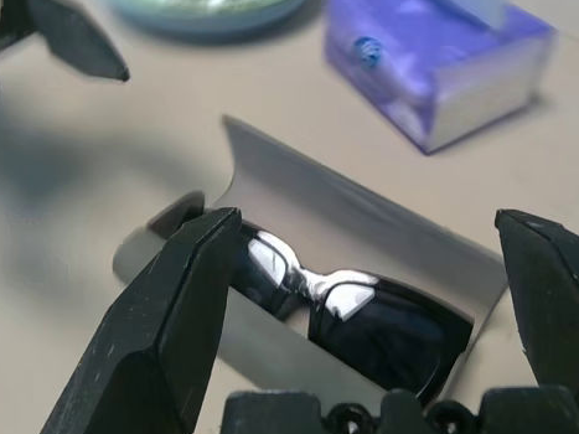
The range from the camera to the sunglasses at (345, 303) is 0.21m.
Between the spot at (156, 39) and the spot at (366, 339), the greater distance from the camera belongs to the spot at (156, 39).
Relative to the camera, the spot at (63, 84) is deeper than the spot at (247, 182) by 0.07m.
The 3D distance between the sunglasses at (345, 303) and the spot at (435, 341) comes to 0.04m.
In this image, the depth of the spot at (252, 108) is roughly 0.32m.
